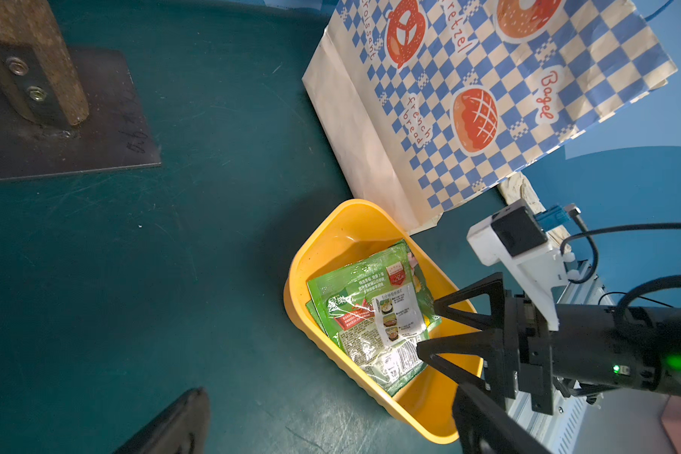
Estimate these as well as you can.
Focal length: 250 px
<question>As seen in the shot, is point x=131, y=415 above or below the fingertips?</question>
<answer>Below</answer>
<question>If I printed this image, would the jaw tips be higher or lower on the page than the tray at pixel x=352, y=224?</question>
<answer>Lower</answer>
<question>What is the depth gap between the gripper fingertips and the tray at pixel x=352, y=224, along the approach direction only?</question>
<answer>23.7 cm</answer>
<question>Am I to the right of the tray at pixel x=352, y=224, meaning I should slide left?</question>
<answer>No</answer>
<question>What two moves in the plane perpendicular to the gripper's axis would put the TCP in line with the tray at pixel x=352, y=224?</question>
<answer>Right 2.3 cm, then down 4.4 cm</answer>
